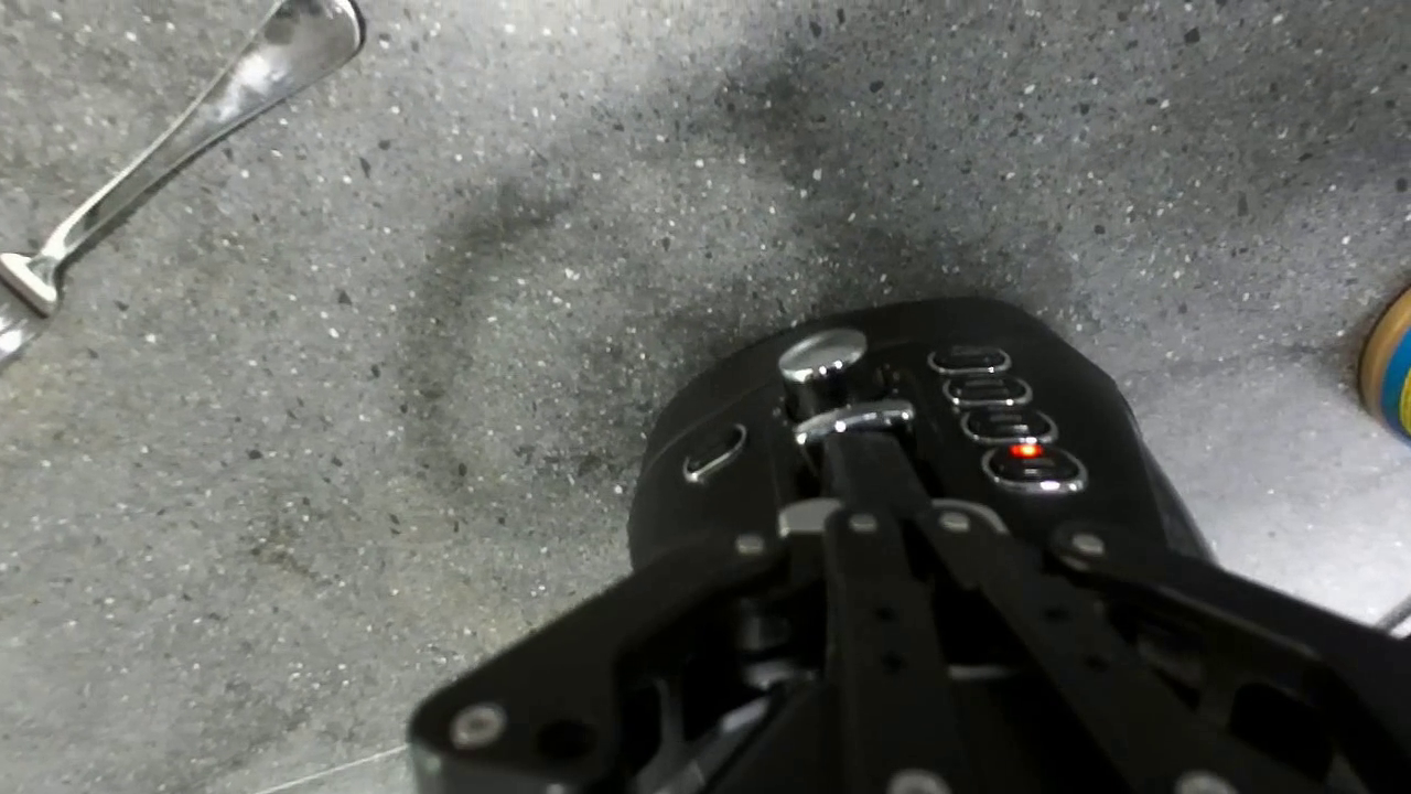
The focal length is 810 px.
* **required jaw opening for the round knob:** 2.0 cm.
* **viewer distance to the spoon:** 22.3 cm.
